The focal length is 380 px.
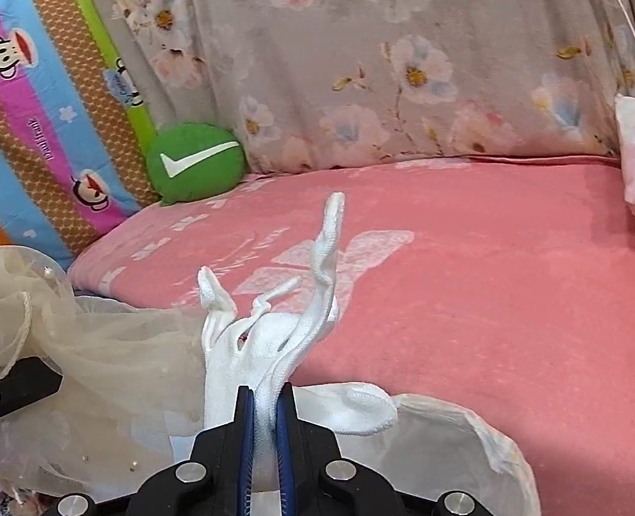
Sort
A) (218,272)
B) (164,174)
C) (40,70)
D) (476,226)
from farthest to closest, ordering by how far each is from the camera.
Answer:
(164,174)
(40,70)
(218,272)
(476,226)

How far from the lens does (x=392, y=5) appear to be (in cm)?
71.3

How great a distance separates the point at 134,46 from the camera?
42.57 inches

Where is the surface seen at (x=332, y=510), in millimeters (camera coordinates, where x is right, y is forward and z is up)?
(5, 67, -52)

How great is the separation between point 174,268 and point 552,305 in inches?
27.58

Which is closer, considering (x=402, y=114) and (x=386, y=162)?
(x=402, y=114)

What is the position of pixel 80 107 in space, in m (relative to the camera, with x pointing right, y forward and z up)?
(-0.749, 1.002, 0.529)

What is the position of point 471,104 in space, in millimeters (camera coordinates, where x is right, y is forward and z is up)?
(356, 767, 356)

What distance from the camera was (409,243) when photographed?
0.588m

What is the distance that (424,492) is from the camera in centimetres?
39.4

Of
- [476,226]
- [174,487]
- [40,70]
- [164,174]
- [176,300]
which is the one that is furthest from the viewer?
[164,174]

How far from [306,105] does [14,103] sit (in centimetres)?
88.5

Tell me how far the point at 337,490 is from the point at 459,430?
29.2 cm

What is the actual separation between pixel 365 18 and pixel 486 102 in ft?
1.097

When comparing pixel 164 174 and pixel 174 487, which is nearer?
pixel 174 487

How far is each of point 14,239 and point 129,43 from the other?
78.1 centimetres

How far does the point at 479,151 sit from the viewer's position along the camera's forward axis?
83.6 cm

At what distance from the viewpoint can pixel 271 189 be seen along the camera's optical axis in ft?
3.525

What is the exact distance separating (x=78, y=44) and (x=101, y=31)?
0.105 meters

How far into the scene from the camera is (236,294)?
1.912ft

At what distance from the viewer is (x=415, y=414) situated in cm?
33.4

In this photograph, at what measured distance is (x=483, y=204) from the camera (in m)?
0.639

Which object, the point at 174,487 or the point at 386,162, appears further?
the point at 386,162
